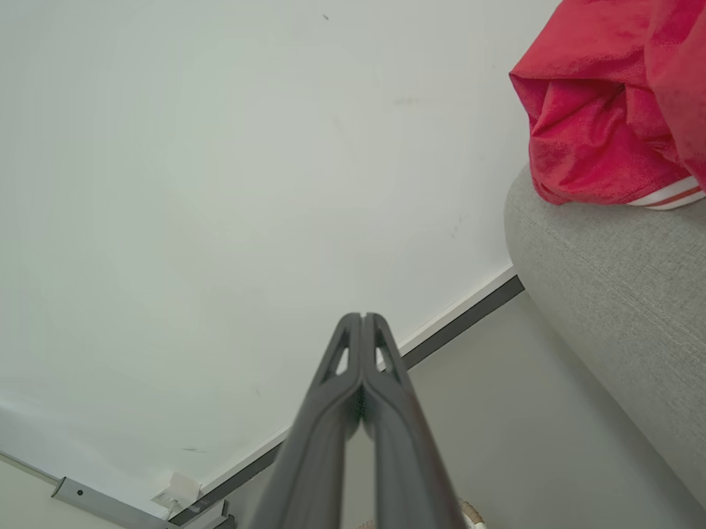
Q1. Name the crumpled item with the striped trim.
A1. a piece of clothing

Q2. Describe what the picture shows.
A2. A grey two-fingered gripper points toward a pale wall and floor, with a red garment lying on a grey upholstered surface at the right.

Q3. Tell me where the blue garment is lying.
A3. The garment is red, not blue, and it is lying on the grey upholstered surface at the right.

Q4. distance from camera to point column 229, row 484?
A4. 97.3 cm or so.

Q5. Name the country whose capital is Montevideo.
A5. Montevideo is the capital of Uruguay.

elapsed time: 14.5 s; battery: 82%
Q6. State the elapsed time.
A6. The elapsed time is 14.5 s.

